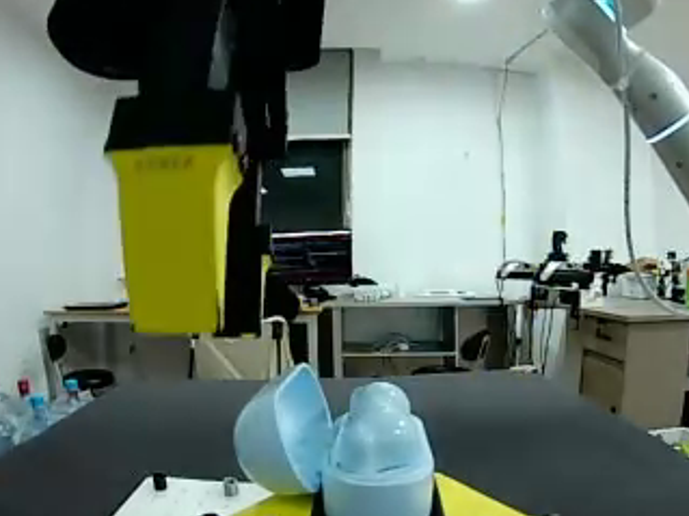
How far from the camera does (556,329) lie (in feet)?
6.880

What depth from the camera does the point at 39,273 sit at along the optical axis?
7.400 ft

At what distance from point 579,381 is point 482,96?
2.044 meters

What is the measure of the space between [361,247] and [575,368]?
4.960 feet

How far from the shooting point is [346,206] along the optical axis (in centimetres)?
301.1

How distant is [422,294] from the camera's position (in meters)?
2.593

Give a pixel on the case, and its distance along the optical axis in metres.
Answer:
(372, 482), 0.078 metres

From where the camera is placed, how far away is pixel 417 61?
299.7 cm

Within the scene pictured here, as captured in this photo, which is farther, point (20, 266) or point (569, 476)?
point (20, 266)

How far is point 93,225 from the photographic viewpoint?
2.893 m

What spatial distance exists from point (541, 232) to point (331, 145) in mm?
1538

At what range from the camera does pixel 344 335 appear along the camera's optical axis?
2640 mm

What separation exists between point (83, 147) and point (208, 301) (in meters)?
3.282

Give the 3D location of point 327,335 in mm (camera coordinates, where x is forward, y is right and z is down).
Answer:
(2419, -94, 416)

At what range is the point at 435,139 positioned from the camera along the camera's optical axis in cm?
294.3

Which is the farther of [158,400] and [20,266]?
[20,266]

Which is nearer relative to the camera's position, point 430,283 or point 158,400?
point 158,400

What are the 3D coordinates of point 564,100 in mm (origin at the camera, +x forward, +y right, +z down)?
(2726, 1474, -1118)
